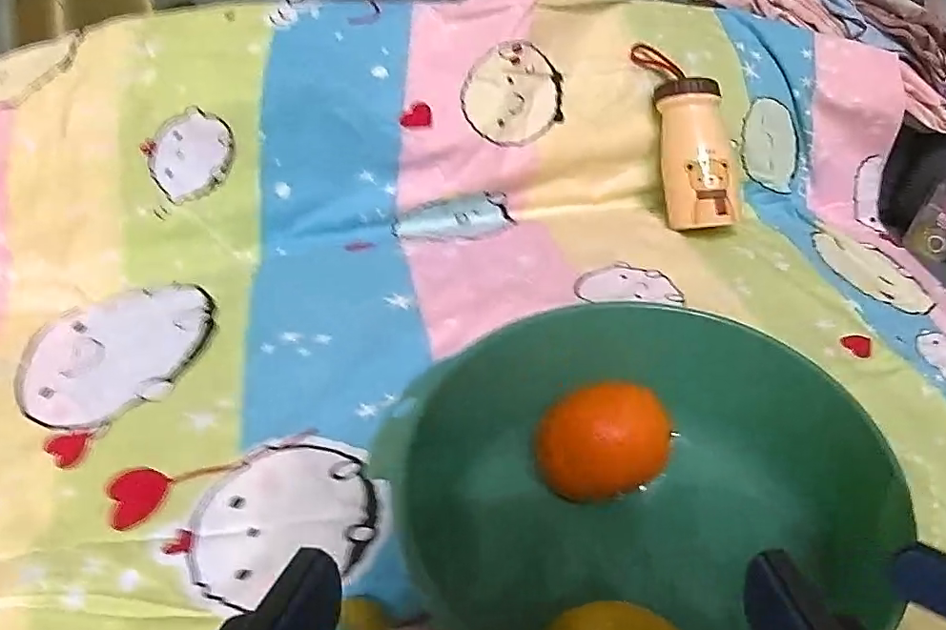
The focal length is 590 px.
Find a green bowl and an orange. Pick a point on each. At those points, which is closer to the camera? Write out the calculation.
Green bowl: pixel (777, 458), depth ≈ 28.6 cm
Orange: pixel (603, 441), depth ≈ 25.7 cm
Depths: 25.7 < 28.6
Closer to the camera: orange
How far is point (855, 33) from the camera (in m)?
0.536
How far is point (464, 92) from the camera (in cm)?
43.5
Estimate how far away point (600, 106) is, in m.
0.483
